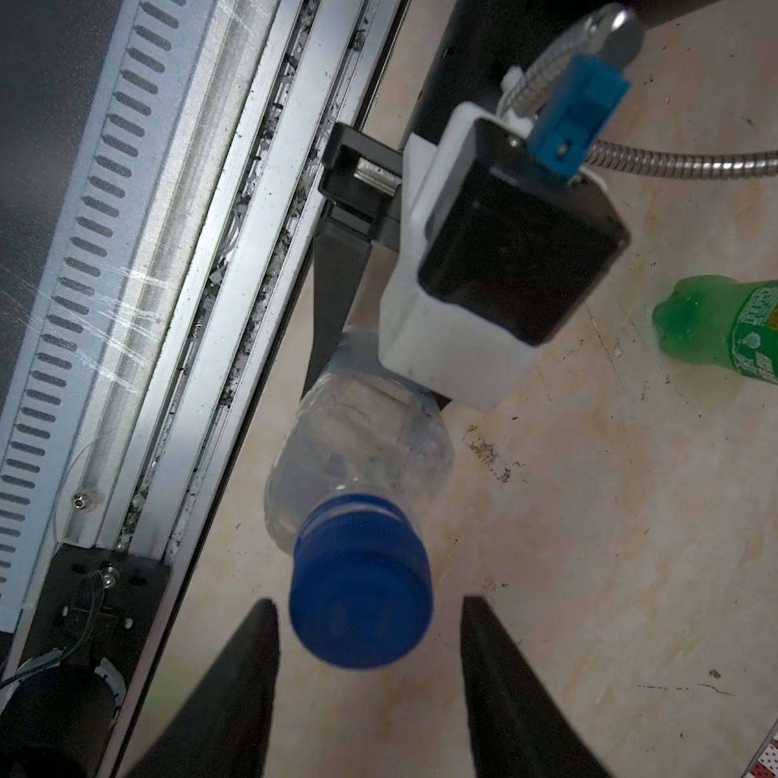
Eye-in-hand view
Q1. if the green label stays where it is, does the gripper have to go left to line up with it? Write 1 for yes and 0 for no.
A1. 0

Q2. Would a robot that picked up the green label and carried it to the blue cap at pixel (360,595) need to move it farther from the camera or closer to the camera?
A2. closer

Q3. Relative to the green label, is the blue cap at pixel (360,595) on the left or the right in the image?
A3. left

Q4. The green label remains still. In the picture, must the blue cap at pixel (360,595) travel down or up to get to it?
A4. up

